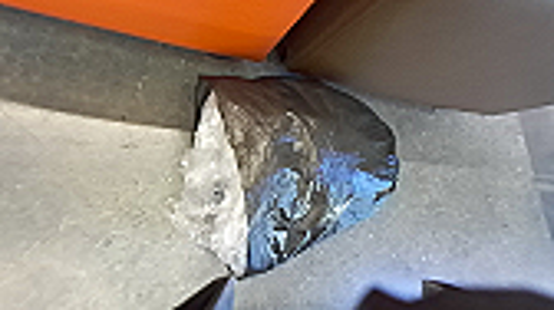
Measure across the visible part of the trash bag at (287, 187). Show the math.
True size ~ 28.2 cm
Opposite edges: (273, 264), (307, 80)
Size in the image = sqrt((307 - 273)**2 + (264 - 80)**2) = 187 px
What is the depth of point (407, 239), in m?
0.75
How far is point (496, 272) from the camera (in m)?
0.87
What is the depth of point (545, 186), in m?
1.03
